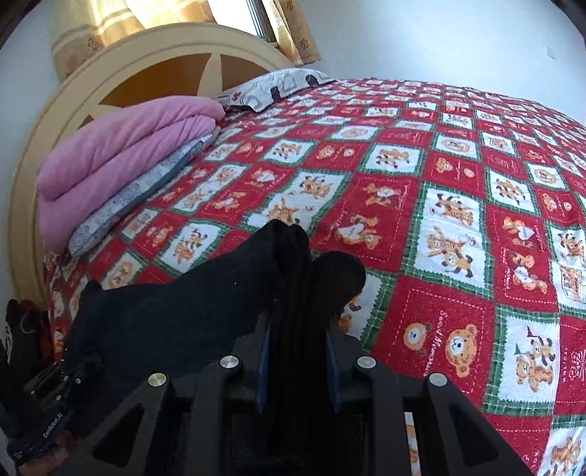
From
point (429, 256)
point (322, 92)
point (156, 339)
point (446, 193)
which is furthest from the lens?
point (322, 92)

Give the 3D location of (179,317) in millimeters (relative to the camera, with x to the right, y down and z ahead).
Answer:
(-77, 53, 144)

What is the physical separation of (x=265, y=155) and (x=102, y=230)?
0.38 m

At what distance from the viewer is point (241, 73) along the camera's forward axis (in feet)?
3.39

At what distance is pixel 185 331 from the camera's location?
138 millimetres

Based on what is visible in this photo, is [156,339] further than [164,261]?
No

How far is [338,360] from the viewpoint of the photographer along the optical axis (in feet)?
0.23

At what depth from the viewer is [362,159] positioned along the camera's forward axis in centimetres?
34.9

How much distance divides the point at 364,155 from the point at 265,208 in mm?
183

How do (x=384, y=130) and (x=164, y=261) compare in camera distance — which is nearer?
(x=164, y=261)

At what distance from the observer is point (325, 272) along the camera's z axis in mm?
134

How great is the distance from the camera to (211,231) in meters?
0.30

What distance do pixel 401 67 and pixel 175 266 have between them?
6.797 feet

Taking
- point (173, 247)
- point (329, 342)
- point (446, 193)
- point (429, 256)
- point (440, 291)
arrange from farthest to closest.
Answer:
point (173, 247), point (446, 193), point (429, 256), point (440, 291), point (329, 342)

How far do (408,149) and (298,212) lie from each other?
22.6 cm

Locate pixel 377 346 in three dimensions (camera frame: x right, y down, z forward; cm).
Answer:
(6.0, 7.6, 15.0)

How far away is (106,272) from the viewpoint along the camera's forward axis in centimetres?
31.2

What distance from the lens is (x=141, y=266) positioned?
29.0cm

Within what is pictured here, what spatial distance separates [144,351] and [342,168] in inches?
13.03

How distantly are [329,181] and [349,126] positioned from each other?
0.23 meters

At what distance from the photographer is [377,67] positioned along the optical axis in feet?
4.97

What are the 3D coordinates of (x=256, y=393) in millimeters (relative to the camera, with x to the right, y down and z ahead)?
(-11, 44, 58)

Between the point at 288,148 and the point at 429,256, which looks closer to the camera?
the point at 429,256
